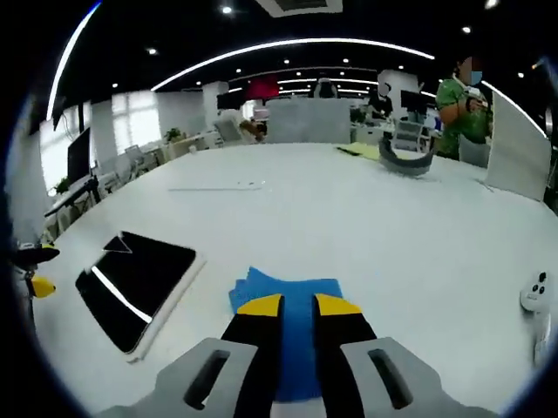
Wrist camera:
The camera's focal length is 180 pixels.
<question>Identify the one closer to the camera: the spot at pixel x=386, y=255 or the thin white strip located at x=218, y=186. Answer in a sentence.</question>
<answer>When the spot at pixel x=386, y=255 and the thin white strip located at x=218, y=186 are compared by distance to the camera, the closer is the spot at pixel x=386, y=255.</answer>
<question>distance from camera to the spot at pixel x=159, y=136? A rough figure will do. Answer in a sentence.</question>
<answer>The distance from the camera to the spot at pixel x=159, y=136 is 380 centimeters.</answer>
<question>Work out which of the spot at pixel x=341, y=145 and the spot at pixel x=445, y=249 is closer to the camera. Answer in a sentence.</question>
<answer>Between the spot at pixel x=341, y=145 and the spot at pixel x=445, y=249, the lens is nearest to the spot at pixel x=445, y=249.</answer>
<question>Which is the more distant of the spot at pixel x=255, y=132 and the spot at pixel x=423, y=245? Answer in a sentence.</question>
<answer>As for the spot at pixel x=255, y=132 and the spot at pixel x=423, y=245, the farther away is the spot at pixel x=255, y=132.</answer>
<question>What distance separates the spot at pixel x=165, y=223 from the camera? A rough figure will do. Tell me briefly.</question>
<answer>The depth of the spot at pixel x=165, y=223 is 28 centimeters.</answer>
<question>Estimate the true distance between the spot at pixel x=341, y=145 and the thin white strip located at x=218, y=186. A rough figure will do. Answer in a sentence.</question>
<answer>The estimated distance from the thin white strip located at x=218, y=186 to the spot at pixel x=341, y=145 is 62 centimeters.</answer>
